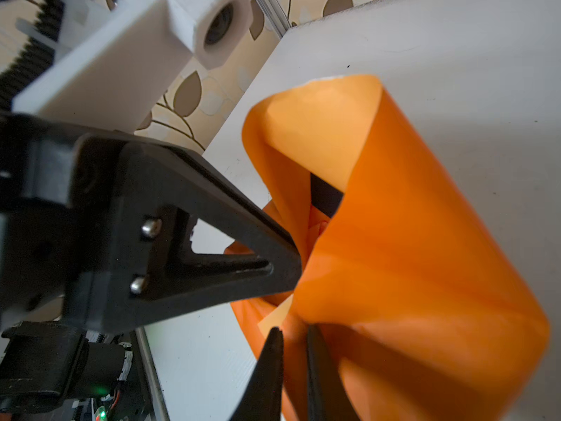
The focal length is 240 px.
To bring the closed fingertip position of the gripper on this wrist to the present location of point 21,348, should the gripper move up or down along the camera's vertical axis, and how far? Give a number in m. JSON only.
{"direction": "down", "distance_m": 0.101}

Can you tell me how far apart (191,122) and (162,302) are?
0.622 meters

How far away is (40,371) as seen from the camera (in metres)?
0.299

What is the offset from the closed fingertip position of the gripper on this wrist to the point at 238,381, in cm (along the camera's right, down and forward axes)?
(-5.0, 12.6, 16.8)

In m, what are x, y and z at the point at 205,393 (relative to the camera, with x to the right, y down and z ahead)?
(-0.086, 0.199, 0.284)

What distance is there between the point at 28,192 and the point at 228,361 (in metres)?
0.273

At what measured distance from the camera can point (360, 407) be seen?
8.7 cm

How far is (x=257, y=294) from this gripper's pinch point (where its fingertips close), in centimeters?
2.2

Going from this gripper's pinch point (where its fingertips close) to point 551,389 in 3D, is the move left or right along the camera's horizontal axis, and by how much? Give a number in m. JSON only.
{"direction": "right", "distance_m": 0.156}

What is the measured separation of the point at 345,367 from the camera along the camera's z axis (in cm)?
8.8

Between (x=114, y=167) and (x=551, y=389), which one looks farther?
(x=551, y=389)

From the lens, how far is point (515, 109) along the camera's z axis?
0.204m

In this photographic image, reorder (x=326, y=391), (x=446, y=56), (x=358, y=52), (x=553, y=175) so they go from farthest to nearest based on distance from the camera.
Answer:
(x=358, y=52) > (x=446, y=56) > (x=553, y=175) > (x=326, y=391)

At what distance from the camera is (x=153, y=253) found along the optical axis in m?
0.091

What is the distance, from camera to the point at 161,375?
0.342 meters

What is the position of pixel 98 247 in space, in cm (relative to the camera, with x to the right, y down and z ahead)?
(-6.2, 1.2, 8.4)

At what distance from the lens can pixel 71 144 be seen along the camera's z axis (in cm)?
6.6

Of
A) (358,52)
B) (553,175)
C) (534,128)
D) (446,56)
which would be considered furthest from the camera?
(358,52)

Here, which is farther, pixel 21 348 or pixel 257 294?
pixel 21 348

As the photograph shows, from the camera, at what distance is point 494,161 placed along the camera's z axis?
0.198 m

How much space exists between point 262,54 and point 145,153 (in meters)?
0.730

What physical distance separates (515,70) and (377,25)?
255mm

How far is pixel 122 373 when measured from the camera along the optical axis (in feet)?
1.191

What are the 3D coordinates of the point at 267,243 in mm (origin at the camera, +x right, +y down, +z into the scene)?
(-5, 13, 98)

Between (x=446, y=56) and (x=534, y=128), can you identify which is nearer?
(x=534, y=128)

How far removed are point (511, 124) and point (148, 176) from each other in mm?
290

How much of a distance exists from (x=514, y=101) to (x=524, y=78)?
0.092 ft
